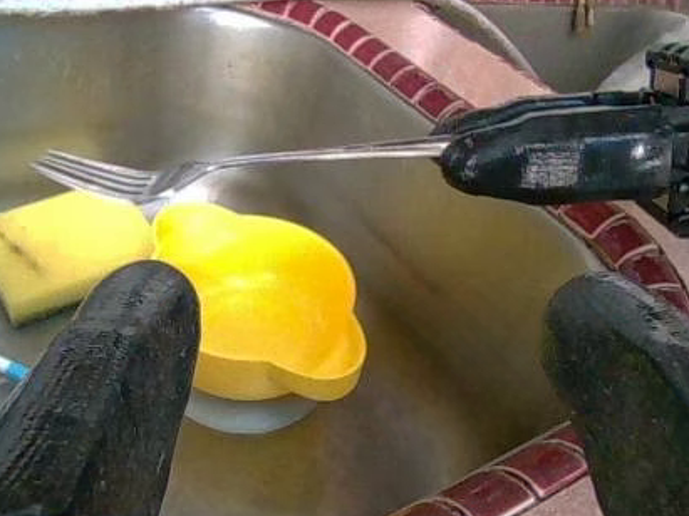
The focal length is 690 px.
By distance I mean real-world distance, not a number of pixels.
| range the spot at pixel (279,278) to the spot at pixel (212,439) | 8.8 cm |
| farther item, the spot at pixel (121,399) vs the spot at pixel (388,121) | the spot at pixel (388,121) |
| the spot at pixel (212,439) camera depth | 32.5 cm |
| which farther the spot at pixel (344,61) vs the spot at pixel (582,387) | the spot at pixel (344,61) |
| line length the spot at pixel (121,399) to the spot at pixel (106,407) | 0.3 cm |
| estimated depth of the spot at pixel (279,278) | 35.5 cm |
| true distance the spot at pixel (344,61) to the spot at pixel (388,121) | 4.8 cm |
